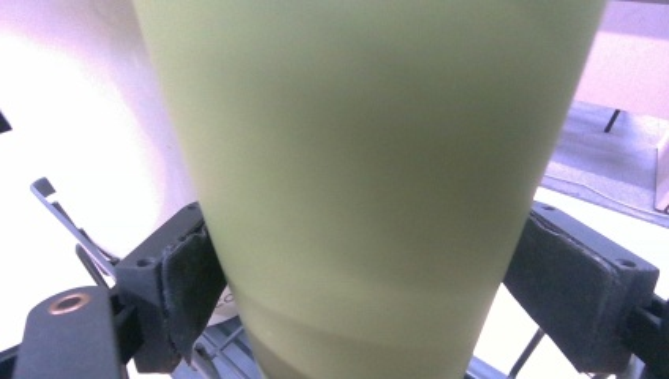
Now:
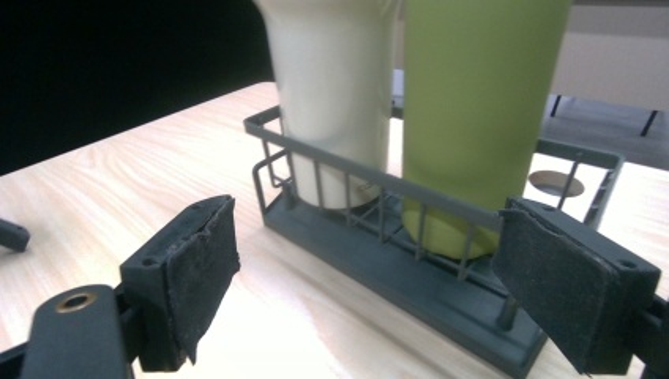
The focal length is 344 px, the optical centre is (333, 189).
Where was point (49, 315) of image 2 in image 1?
on the gripper
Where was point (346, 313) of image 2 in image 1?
out of view
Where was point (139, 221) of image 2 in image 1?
out of view
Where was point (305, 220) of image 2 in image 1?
hidden
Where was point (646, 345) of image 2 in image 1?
on the gripper
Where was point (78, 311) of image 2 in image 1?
on the gripper
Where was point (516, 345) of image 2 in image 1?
out of view
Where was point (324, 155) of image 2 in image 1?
hidden
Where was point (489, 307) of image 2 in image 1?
out of view
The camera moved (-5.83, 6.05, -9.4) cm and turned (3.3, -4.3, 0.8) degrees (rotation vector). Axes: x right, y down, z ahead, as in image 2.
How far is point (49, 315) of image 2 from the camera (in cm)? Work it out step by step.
In image 1: it moves with the camera, so can't triangulate
Depth by eye: about 5.6 cm
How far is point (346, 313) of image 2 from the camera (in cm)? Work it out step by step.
In image 1: out of view, so can't triangulate
Depth by eye: about 23.6 cm
